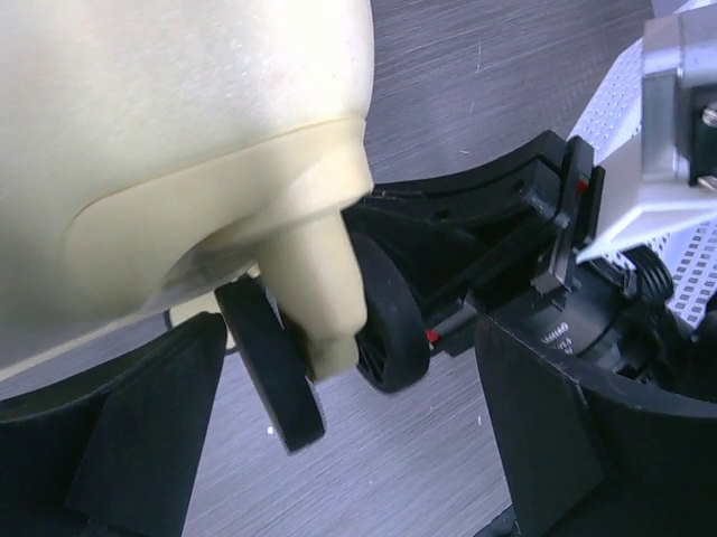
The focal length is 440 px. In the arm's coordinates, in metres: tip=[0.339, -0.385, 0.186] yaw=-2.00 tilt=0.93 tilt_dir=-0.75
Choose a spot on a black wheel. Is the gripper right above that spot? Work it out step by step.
Black wheel: pixel (392, 324)
Going straight down, the gripper lands at: (254, 294)
Error right in the picture ≈ 0.003 m
Error up in the picture ≈ 0.003 m
Picture right, in the arm's axes = (cos(yaw), sin(yaw)) = (cos(-2.00), sin(-2.00)) = (-0.416, -0.909)
Picture up, in the arm's axes = (-sin(yaw), cos(yaw)) = (0.909, -0.416)
Move = error right × picture right + error up × picture up = 0.003 × (-0.416, -0.909) + 0.003 × (0.909, -0.416) = (0.001, -0.004) m
Goal = tip + move = (0.339, -0.385) + (0.001, -0.004) = (0.340, -0.389) m
Length of the move = √(0.001² + (-0.004)²) = 0.004 m
Lined up (within 0.02 m)? 0.004 < 0.02, so yes
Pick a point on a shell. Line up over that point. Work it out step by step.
Shell: pixel (168, 123)
Going straight down, the gripper lands at: (254, 294)
Error right in the picture ≈ -0.058 m
Error up in the picture ≈ 0.044 m
Picture right, in the arm's axes = (cos(yaw), sin(yaw)) = (cos(-2.00), sin(-2.00)) = (-0.416, -0.909)
Picture up, in the arm's axes = (-sin(yaw), cos(yaw)) = (0.909, -0.416)
Move = error right × picture right + error up × picture up = -0.058 × (-0.416, -0.909) + 0.044 × (0.909, -0.416) = (0.064, 0.034) m
Goal = tip + move = (0.339, -0.385) + (0.064, 0.034) = (0.403, -0.351) m
Length of the move = √(0.064² + 0.034²) = 0.072 m
Already lined up (within 0.02 m)? 0.072 ≥ 0.02, so no
